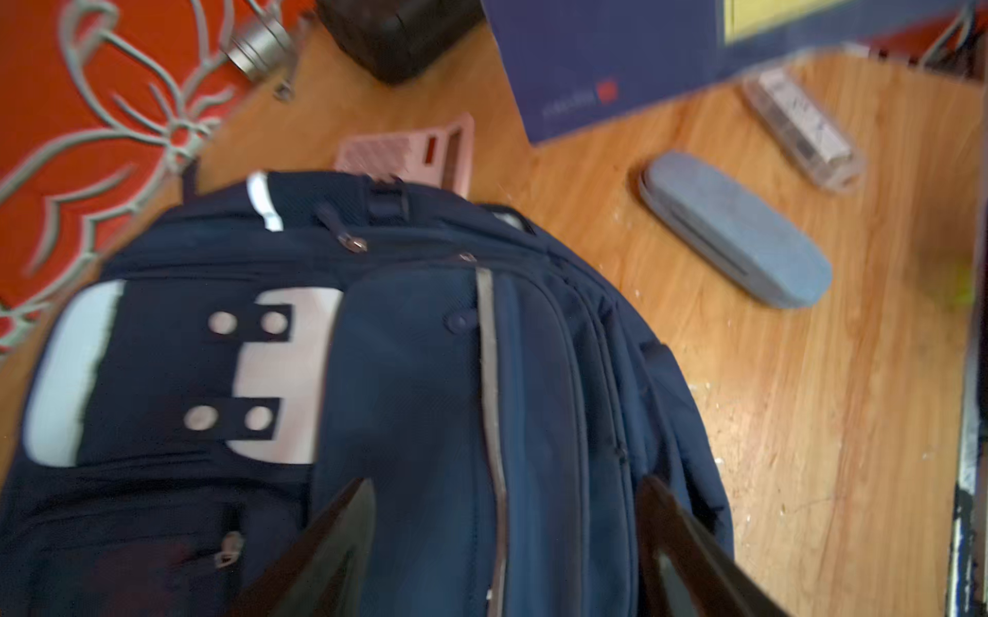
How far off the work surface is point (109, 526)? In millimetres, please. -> 54
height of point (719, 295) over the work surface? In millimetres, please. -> 0
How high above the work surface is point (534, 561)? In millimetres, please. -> 66
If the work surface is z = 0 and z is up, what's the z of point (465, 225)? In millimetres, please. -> 59
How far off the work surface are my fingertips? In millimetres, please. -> 174
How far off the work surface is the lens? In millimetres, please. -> 280
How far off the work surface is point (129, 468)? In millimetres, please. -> 58
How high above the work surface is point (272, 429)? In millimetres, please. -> 51
